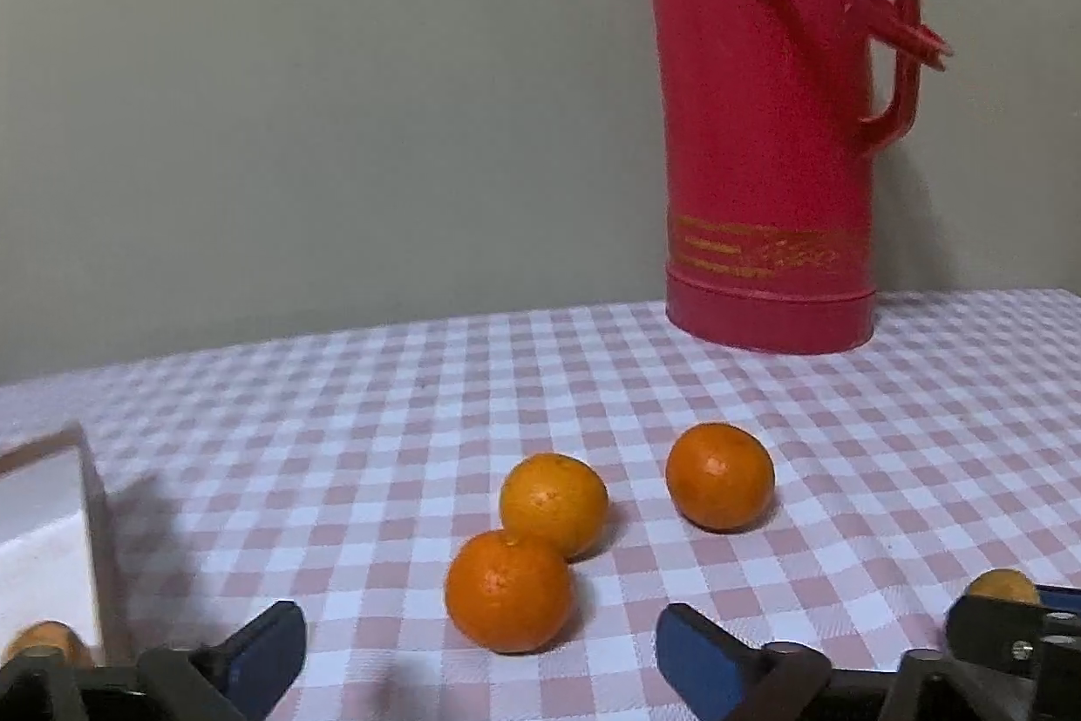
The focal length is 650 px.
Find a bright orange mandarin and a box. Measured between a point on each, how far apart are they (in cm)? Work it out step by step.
Bright orange mandarin: pixel (508, 594), depth ≈ 18.2 cm
Box: pixel (34, 504), depth ≈ 27.1 cm
Difference across the image ≈ 23.2 cm
Depth difference = 27.1 − 18.2 = 8.9 cm
Distance = √(difference across the image² + depth difference²) = √(23.2² + 8.9²) = 24.8 cm
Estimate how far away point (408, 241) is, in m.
0.493
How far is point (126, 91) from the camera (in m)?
0.429
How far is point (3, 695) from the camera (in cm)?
7.1
